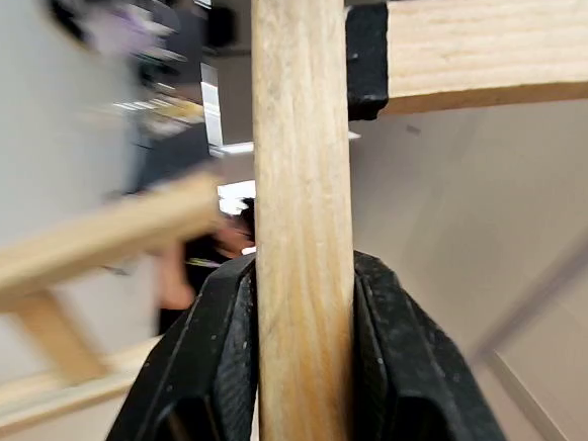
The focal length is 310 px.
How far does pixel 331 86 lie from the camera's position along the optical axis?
3.22 inches

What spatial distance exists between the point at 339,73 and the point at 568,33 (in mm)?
65

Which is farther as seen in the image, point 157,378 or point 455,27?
point 455,27

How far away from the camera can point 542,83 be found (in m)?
0.09

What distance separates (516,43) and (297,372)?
103mm

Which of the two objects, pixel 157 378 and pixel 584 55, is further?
pixel 584 55

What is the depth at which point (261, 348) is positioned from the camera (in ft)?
0.23

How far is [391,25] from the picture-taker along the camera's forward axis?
88mm

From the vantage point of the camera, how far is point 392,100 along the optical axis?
86 mm

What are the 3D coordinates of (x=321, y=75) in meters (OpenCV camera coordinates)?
(0.007, -0.037, 0.082)

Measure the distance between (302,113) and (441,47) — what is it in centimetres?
4.3

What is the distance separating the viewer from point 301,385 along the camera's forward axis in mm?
67

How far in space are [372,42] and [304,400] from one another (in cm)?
9.3

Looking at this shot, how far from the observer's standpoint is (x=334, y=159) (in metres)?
0.08

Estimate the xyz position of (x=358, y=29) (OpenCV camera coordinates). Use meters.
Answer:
(0.018, -0.052, 0.088)

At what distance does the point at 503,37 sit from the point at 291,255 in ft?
0.27

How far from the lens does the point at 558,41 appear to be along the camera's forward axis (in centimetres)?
8.5

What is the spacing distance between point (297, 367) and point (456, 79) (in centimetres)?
8.5

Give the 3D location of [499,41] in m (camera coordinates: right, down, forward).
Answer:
(0.056, -0.048, 0.086)

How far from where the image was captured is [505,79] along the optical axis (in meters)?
0.09
